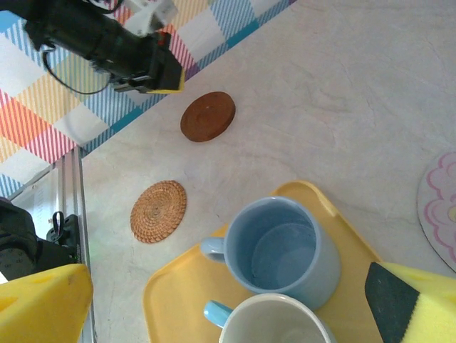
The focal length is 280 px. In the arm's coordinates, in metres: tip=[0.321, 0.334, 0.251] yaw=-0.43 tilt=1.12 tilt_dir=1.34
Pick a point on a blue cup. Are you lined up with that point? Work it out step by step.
Blue cup: at (281, 250)
Spot straight below the gripper: (321, 339)
Offset right in the image ~ -0.027 m
Offset up in the image ~ 0.091 m
Image right, in the arm's axes = (cos(yaw), sin(yaw)) = (cos(-0.43), sin(-0.43)) = (0.909, -0.417)
Image up, in the arm's axes = (-sin(yaw), cos(yaw)) = (0.417, 0.909)
Move = offset right * image right + offset up * image up = -0.027 * (0.909, -0.417) + 0.091 * (0.417, 0.909) = (0.013, 0.094) m
New position = tip + move = (0.321, 0.334) + (0.013, 0.094) = (0.334, 0.428) m
Distance to move = sqrt(0.013**2 + 0.094**2) = 0.095 m
Lined up (within 0.02 m)? 0.095 >= 0.02, so no
